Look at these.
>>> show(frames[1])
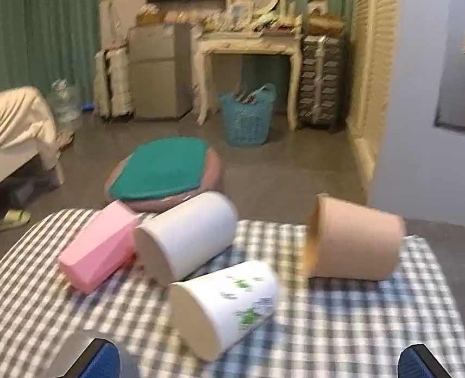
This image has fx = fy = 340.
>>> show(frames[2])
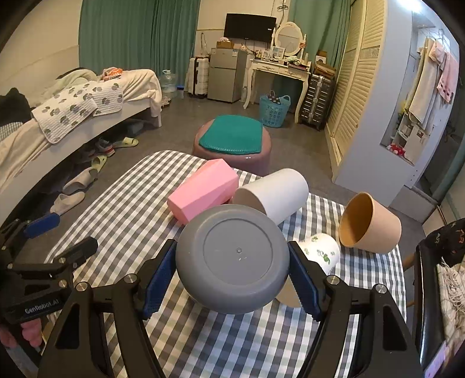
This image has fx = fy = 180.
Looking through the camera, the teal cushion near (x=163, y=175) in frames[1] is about 2.3 feet away.
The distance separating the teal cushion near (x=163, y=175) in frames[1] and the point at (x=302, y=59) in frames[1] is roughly 6.1 feet.
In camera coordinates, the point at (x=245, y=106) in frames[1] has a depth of 6.4 feet.
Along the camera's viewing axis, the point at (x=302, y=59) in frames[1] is 7.3 feet out.
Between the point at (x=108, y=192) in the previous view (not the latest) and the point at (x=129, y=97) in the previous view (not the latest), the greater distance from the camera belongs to the point at (x=129, y=97) in the previous view (not the latest).
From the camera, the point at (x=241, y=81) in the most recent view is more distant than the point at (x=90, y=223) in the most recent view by 6.8 feet.
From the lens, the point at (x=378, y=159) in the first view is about 4.2 feet away.
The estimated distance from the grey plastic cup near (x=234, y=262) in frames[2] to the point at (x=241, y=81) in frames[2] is 9.0 feet.
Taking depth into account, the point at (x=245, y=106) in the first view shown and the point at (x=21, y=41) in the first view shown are 9.2 feet apart.
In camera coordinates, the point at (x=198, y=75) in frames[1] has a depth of 8.1 feet.
